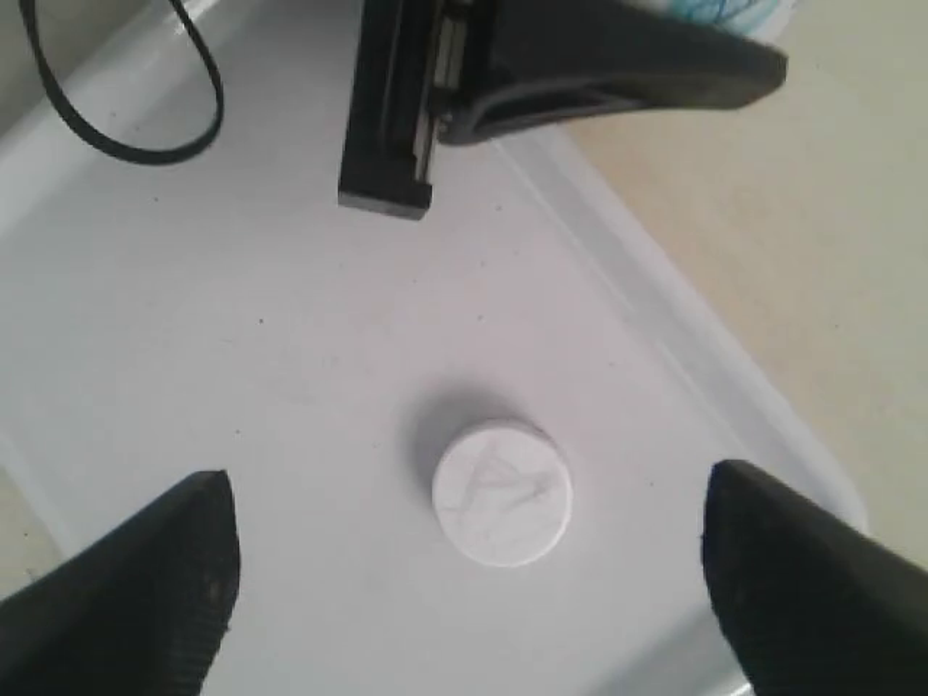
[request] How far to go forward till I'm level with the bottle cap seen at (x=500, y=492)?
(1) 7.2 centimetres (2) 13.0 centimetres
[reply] (1)
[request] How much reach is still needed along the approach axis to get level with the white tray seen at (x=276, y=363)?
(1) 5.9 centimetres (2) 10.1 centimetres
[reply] (2)
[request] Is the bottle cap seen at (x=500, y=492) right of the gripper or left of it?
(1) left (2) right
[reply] (2)
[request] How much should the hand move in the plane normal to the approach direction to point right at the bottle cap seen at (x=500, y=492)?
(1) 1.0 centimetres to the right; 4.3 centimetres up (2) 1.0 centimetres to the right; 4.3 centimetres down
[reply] (2)
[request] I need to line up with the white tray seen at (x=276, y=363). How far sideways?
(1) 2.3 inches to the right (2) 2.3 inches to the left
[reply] (2)
